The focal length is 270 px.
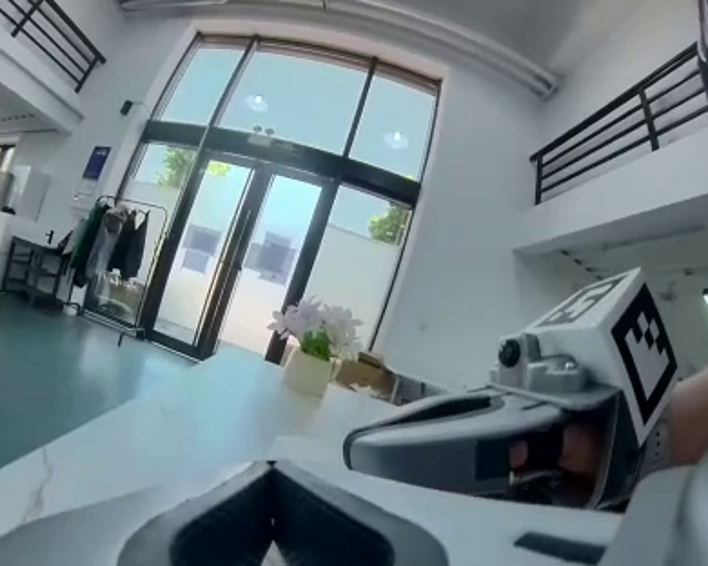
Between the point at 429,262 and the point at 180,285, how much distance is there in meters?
2.734

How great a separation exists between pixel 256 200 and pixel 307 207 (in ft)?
1.910

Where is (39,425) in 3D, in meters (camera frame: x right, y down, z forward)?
(-1.489, 0.667, 0.643)

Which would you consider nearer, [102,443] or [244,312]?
[102,443]

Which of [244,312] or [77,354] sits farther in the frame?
[244,312]

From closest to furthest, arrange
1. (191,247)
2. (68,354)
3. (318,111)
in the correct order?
(68,354), (191,247), (318,111)

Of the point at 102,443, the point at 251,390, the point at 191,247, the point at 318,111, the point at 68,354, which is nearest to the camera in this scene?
the point at 102,443

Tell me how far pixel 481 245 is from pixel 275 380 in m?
3.119

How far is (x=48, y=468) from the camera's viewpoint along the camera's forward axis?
79mm

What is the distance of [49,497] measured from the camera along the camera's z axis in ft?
0.208

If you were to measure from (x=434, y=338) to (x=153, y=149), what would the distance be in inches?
161.40

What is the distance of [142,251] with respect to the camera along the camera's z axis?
90.78 inches

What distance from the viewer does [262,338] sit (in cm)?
282.8

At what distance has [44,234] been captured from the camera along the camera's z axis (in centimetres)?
205.3

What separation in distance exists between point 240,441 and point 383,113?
3979mm

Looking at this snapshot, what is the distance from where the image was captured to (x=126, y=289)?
8.480ft

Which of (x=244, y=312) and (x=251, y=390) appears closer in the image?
(x=251, y=390)

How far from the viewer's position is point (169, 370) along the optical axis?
6.657 ft

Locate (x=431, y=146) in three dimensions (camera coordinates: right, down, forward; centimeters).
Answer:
(98.8, -165.9, 338.4)

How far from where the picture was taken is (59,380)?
3.402 ft

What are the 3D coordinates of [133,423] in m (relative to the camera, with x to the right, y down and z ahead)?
(-0.202, 0.132, 0.181)

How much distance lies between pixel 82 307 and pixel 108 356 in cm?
135.7

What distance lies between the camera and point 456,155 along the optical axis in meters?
3.256
